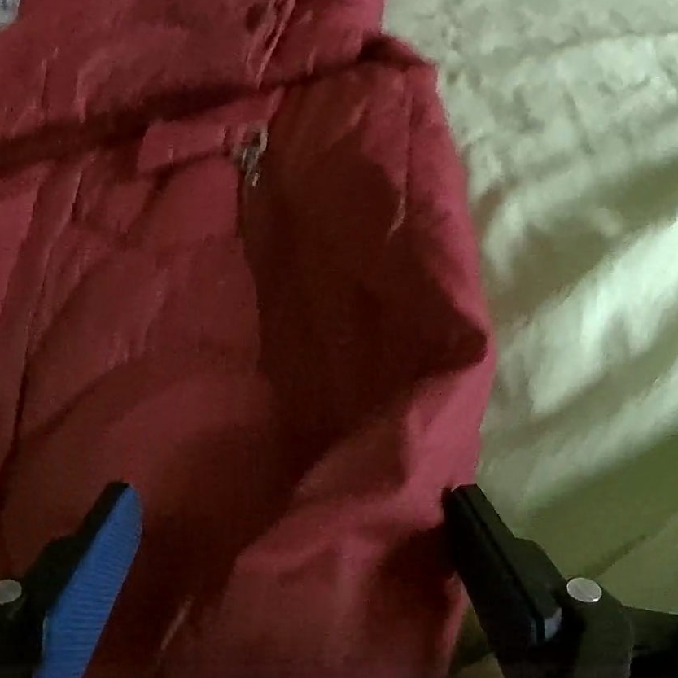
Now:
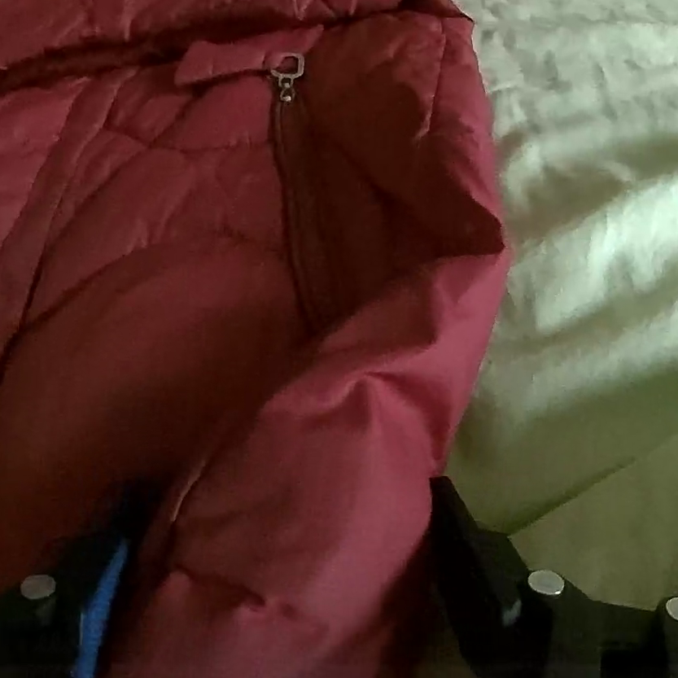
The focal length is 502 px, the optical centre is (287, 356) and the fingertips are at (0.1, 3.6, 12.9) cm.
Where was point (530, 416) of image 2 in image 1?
[532, 511]
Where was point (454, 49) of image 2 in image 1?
[420, 108]
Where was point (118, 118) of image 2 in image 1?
[84, 211]
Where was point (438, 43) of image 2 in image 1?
[403, 104]
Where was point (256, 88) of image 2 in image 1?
[220, 172]
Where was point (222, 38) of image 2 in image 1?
[180, 114]
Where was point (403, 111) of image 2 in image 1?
[374, 194]
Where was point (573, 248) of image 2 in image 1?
[564, 321]
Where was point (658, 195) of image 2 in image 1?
[647, 245]
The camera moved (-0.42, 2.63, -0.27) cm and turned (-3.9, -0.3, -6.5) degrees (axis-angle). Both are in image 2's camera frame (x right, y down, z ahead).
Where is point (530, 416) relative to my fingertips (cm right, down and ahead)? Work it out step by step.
Match in image 1: (532, 511)
Lens distortion: too large to triangulate
Estimated depth ≈ 13.6 cm
Right of the camera ≈ 7.2 cm
Down from the camera ≈ 1.8 cm
Offset = (right, down, depth) − fingertips = (7.2, 1.8, 13.6) − (0.1, 3.6, 12.9) = (7.1, -1.8, 0.7) cm
Is that point where the fingertips would close? no
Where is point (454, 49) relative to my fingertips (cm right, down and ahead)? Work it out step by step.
Match in image 1: (420, 108)
Lens distortion: too large to triangulate
Estimated depth ≈ 18.1 cm
Right of the camera ≈ 7.3 cm
Down from the camera ≈ -13.4 cm
Offset = (right, down, depth) − fingertips = (7.3, -13.4, 18.1) − (0.1, 3.6, 12.9) = (7.2, -17.0, 5.2) cm
Is that point where the fingertips would close? no
